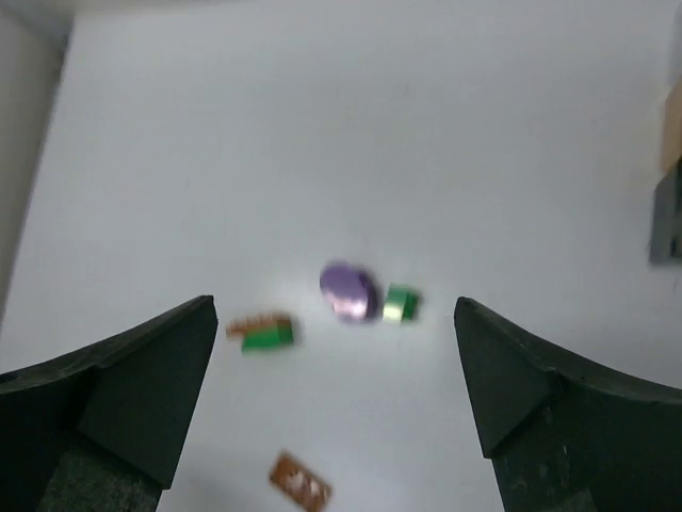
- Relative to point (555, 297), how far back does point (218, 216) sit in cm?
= 13.7
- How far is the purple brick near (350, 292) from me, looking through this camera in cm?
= 40.5
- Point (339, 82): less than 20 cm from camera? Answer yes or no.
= No.
